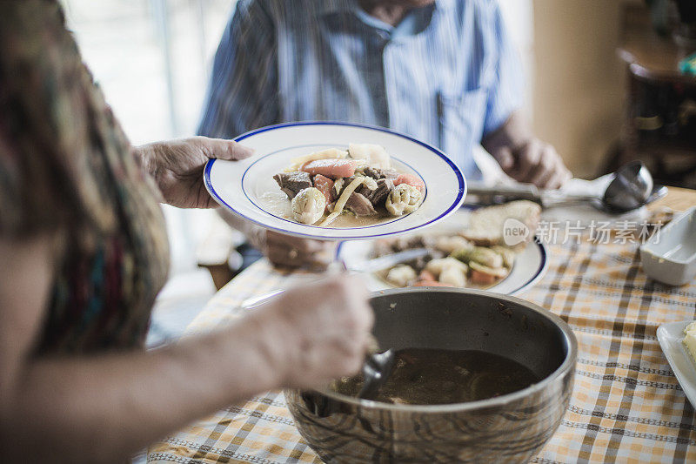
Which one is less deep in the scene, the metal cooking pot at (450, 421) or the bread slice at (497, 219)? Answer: The metal cooking pot
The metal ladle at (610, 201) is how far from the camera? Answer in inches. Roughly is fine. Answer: Approx. 51 in
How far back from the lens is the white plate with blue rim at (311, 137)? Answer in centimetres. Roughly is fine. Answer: Approx. 113 cm
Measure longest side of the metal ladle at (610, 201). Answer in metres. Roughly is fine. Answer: Approx. 0.27 m
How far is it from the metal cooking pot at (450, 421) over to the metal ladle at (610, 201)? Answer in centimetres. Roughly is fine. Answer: Approx. 62 cm
